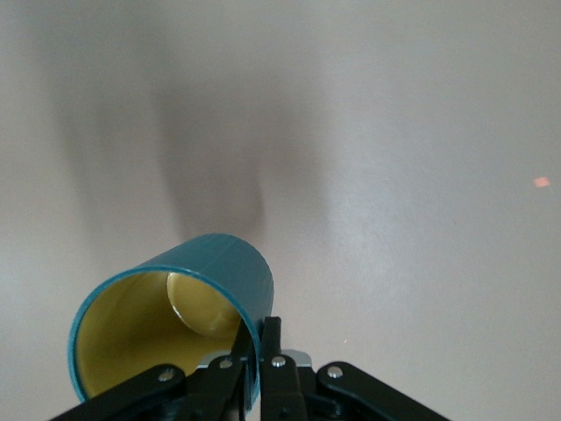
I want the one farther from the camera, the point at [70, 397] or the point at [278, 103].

the point at [70, 397]

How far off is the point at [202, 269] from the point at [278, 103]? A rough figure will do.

21 centimetres

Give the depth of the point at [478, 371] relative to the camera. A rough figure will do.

32 centimetres

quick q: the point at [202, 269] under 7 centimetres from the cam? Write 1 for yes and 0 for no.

0

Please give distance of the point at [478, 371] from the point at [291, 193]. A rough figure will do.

25 centimetres

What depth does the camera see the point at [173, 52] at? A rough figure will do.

31 centimetres

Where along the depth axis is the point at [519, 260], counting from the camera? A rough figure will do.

30 centimetres

